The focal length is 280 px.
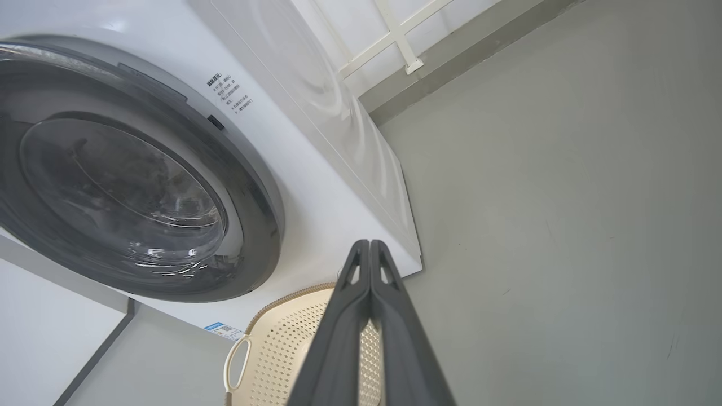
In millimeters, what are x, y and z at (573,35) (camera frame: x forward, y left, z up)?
(764, -617, 485)

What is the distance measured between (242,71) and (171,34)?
0.076 meters

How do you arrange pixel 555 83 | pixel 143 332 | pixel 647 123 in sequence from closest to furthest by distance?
pixel 647 123, pixel 555 83, pixel 143 332

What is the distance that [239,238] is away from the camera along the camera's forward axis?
415mm

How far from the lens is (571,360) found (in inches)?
12.98

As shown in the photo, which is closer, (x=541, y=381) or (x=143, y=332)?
(x=541, y=381)

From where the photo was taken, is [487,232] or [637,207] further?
[487,232]

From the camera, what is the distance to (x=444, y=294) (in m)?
0.493

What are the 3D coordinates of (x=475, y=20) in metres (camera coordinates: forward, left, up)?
(1.050, -0.447, 0.711)

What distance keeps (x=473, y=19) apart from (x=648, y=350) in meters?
1.160

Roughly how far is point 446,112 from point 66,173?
927mm

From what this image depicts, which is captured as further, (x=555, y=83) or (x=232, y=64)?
(x=555, y=83)

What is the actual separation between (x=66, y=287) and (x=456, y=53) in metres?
1.966

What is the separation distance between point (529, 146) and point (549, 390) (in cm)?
46.9

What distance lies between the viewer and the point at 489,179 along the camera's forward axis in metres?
0.606

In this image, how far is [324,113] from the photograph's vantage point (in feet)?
1.448

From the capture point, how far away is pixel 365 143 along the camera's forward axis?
0.576 meters

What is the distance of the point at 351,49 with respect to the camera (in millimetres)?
1036

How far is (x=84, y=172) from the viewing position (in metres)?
0.398

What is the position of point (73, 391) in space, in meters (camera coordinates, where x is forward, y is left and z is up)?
(1.261, 1.432, -0.941)

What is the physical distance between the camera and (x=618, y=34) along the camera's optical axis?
64.9 cm

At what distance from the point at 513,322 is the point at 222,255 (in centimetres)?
46.5

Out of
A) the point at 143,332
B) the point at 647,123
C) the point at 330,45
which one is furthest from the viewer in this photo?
the point at 143,332
